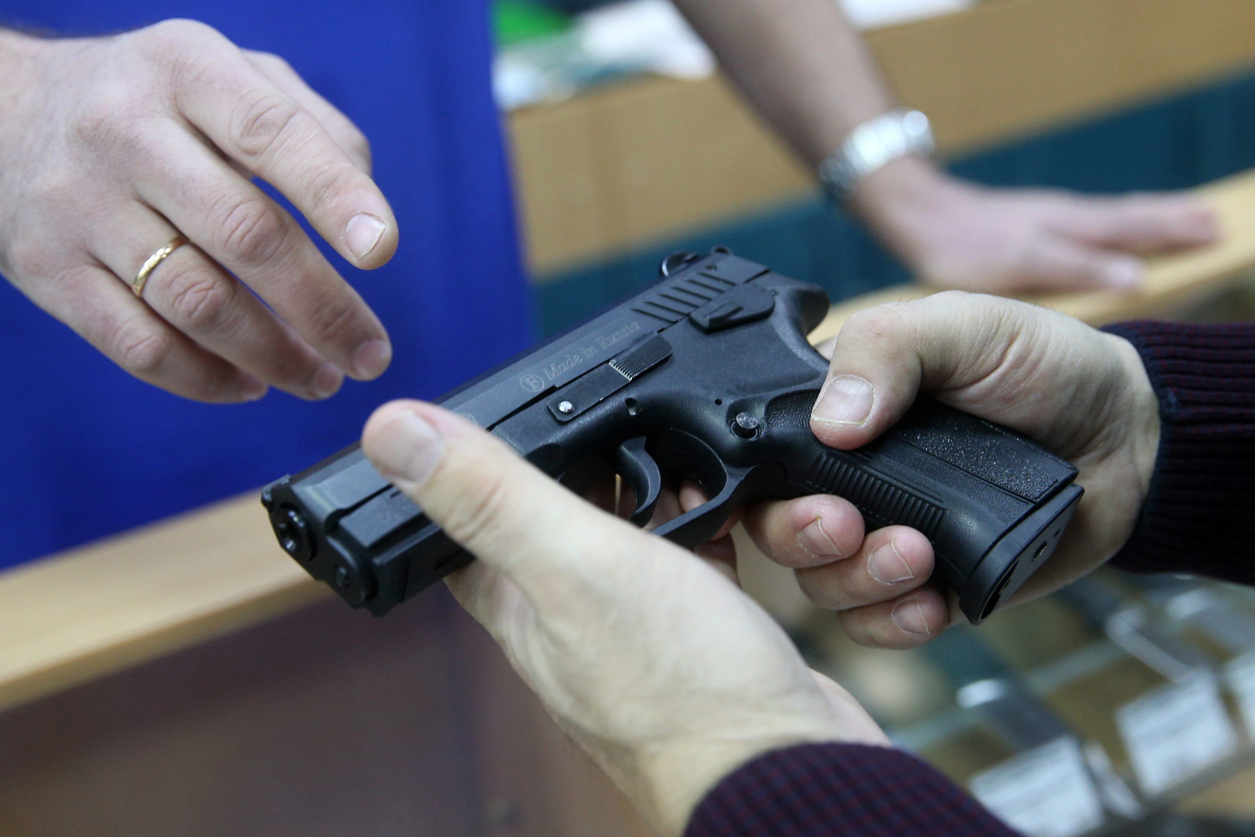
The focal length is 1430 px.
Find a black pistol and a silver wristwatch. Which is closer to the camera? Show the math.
Black pistol: at (702, 425), depth ≈ 37.4 cm
Silver wristwatch: at (875, 149), depth ≈ 58.3 cm
Comparison: 37.4 < 58.3
Closer to the camera: black pistol
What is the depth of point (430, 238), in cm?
52.2
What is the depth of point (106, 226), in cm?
36.6
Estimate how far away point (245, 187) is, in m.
0.357
